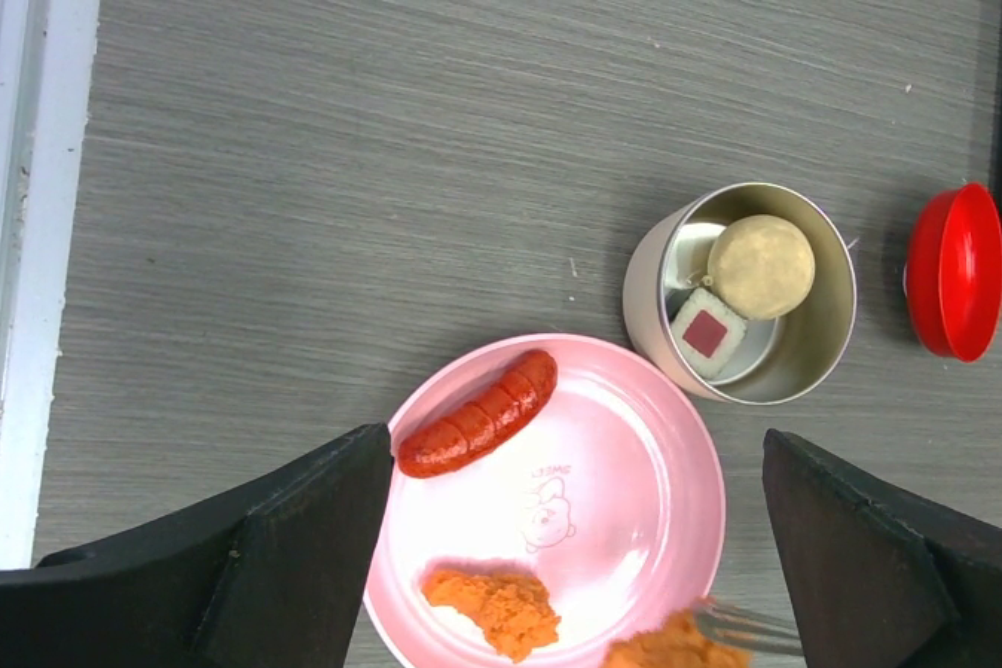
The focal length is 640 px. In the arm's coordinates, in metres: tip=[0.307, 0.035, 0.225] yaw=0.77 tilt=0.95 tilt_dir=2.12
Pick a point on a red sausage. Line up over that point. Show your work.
Red sausage: pixel (469, 432)
Going straight down, the gripper lands at: (475, 414)
Gap right in the picture: about -0.003 m
Gap up in the picture: about -0.009 m
Picture right, in the arm's axes = (cos(yaw), sin(yaw)) = (cos(0.77), sin(0.77)) = (0.718, 0.696)
Picture up, in the arm's axes = (-sin(yaw), cos(yaw)) = (-0.696, 0.718)
Move = gap right * picture right + gap up * picture up = -0.003 * (0.718, 0.696) + (-0.009) * (-0.696, 0.718) = (0.004, -0.009) m
Goal = tip + move = (0.307, 0.035) + (0.004, -0.009) = (0.311, 0.026) m
Length of the move = sqrt(0.004^2 + (-0.009)^2) = 0.010 m
Lined up before moving (within 0.02 m)? 0.010 < 0.02, so yes
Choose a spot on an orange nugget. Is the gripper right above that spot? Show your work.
Orange nugget: pixel (504, 601)
Going straight down, the gripper lands at: (475, 414)
Gap right in the picture: about 0.015 m
Gap up in the picture: about -0.095 m
Picture right, in the arm's axes = (cos(yaw), sin(yaw)) = (cos(0.77), sin(0.77)) = (0.718, 0.696)
Picture up, in the arm's axes = (-sin(yaw), cos(yaw)) = (-0.696, 0.718)
Move = gap right * picture right + gap up * picture up = 0.015 * (0.718, 0.696) + (-0.095) * (-0.696, 0.718) = (0.077, -0.058) m
Goal = tip + move = (0.307, 0.035) + (0.077, -0.058) = (0.384, -0.023) m
Length of the move = sqrt(0.077^2 + (-0.058)^2) = 0.096 m
Lined up (within 0.02 m)? 0.096 >= 0.02, so no
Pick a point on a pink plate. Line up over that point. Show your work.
Pink plate: pixel (587, 506)
Going straight down, the gripper lands at: (475, 414)
Gap right in the picture: about 0.066 m
Gap up in the picture: about -0.054 m
Picture right, in the arm's axes = (cos(yaw), sin(yaw)) = (cos(0.77), sin(0.77)) = (0.718, 0.696)
Picture up, in the arm's axes = (-sin(yaw), cos(yaw)) = (-0.696, 0.718)
Move = gap right * picture right + gap up * picture up = 0.066 * (0.718, 0.696) + (-0.054) * (-0.696, 0.718) = (0.085, 0.007) m
Goal = tip + move = (0.307, 0.035) + (0.085, 0.007) = (0.392, 0.042) m
Length of the move = sqrt(0.085^2 + 0.007^2) = 0.085 m
Lined up before moving (within 0.02 m)? 0.085 >= 0.02, so no
